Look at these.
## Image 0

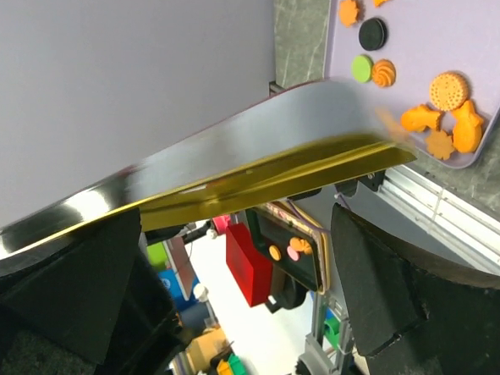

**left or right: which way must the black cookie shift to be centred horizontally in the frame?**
left

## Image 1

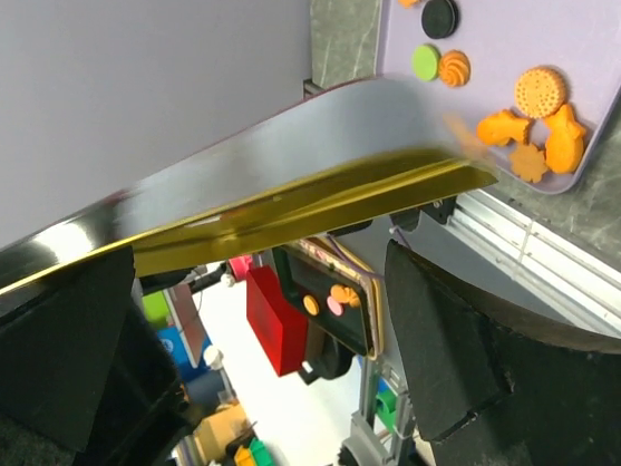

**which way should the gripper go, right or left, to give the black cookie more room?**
left

